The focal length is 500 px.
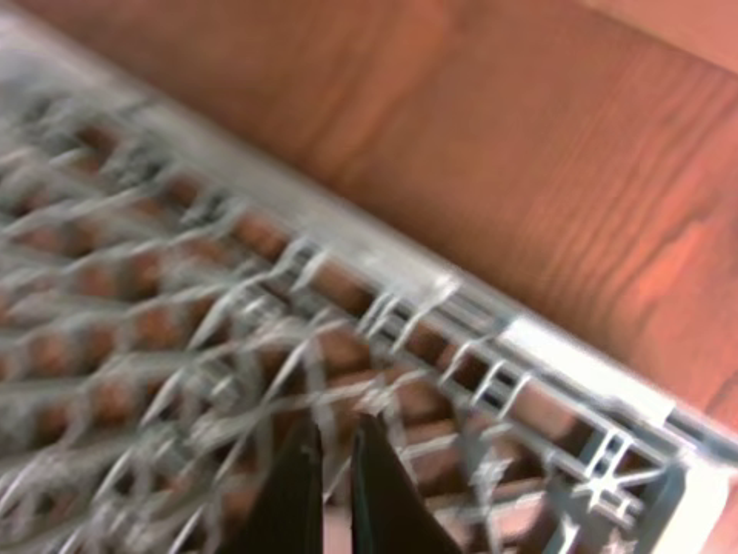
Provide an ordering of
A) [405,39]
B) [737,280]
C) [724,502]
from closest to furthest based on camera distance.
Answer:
[724,502]
[737,280]
[405,39]

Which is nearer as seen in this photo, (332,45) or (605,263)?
(605,263)

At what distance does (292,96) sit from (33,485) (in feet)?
0.95

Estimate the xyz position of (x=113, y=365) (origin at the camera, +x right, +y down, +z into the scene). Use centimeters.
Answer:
(-15.6, 5.4, 29.4)

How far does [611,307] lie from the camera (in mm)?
288

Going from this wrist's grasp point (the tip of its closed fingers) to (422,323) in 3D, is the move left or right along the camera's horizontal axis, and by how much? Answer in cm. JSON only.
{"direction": "right", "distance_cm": 3.6}

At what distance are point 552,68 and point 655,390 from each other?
0.20 m

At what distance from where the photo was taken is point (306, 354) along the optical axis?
0.935 feet

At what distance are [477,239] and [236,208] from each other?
5.91 inches

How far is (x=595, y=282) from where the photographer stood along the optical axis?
29.0 centimetres

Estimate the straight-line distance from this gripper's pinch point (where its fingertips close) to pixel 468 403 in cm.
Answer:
19.7

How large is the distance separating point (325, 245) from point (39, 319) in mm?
186

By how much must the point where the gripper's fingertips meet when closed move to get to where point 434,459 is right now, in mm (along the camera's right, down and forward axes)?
(42, 68, 187)

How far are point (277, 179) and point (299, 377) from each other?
0.408 ft

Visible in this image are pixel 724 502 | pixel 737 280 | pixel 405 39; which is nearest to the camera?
pixel 724 502

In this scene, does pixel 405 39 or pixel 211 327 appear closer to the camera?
pixel 211 327

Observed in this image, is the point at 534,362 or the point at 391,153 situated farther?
the point at 391,153

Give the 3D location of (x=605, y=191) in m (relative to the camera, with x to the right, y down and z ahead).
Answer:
(0.137, -0.050, 0.297)

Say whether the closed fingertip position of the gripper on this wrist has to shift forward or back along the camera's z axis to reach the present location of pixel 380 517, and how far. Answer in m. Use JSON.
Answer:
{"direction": "back", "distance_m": 0.032}

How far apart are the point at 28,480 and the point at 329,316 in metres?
0.21

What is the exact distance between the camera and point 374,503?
0.217 ft

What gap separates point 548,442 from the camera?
27.3 cm

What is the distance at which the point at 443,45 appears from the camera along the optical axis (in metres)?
0.32

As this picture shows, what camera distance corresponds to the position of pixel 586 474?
26.2cm

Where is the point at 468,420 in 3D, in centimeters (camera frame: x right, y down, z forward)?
(5.4, 7.9, 27.9)

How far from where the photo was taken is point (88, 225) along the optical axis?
31.0 cm

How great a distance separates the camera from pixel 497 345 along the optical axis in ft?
0.94
